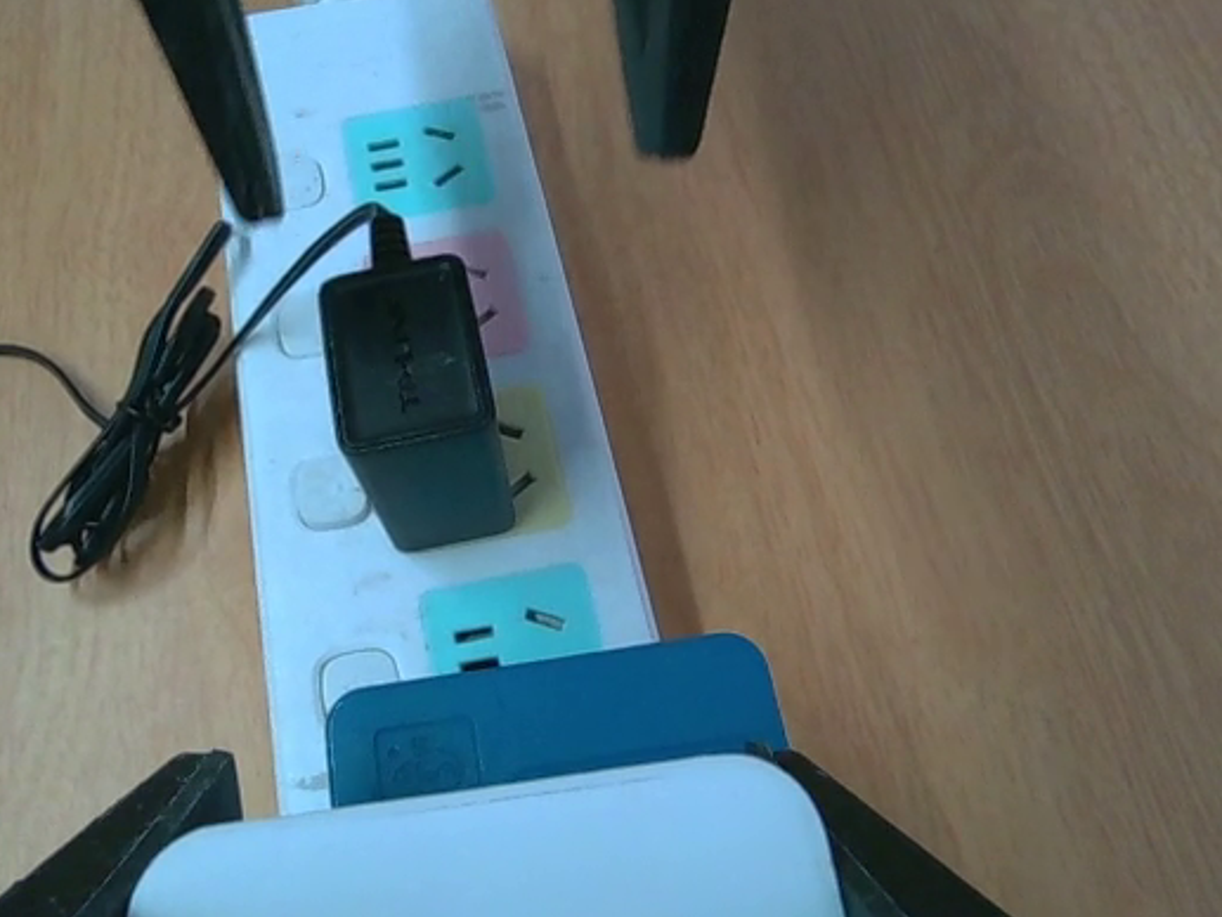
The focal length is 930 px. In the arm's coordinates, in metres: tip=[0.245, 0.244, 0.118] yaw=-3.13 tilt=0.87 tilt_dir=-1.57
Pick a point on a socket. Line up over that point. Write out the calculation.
Socket: pixel (523, 618)
Going straight down, the gripper lands at: (488, 804)
Gap right in the picture ≈ 0.007 m
Gap up in the picture ≈ 0.041 m
Picture right, in the arm's axes = (cos(yaw), sin(yaw)) = (cos(-3.13), sin(-3.13)) = (-1.000, -0.012)
Picture up, in the arm's axes = (-sin(yaw), cos(yaw)) = (0.012, -1.000)
Move = gap right × picture right + gap up × picture up = 0.007 × (-1.000, -0.012) + 0.041 × (0.012, -1.000) = (-0.007, -0.041) m
New position = tip + move = (0.245, 0.244) + (-0.007, -0.041) = (0.238, 0.203) m
Distance to move = √((-0.007)² + (-0.041)²) = 0.042 m
Lined up before the move (within 0.02 m)? 0.042 ≥ 0.02, so no
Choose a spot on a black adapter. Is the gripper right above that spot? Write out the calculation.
Black adapter: pixel (407, 369)
Going straight down, the gripper lands at: (488, 804)
Gap right in the picture ≈ -0.012 m
Gap up in the picture ≈ 0.069 m
Picture right, in the arm's axes = (cos(yaw), sin(yaw)) = (cos(-3.13), sin(-3.13)) = (-1.000, -0.012)
Picture up, in the arm's axes = (-sin(yaw), cos(yaw)) = (0.012, -1.000)
Move = gap right × picture right + gap up × picture up = -0.012 × (-1.000, -0.012) + 0.069 × (0.012, -1.000) = (0.013, -0.069) m
New position = tip + move = (0.245, 0.244) + (0.013, -0.069) = (0.258, 0.175) m
Distance to move = √(0.013² + (-0.069)²) = 0.070 m
Lined up (within 0.02 m)? 0.070 ≥ 0.02, so no
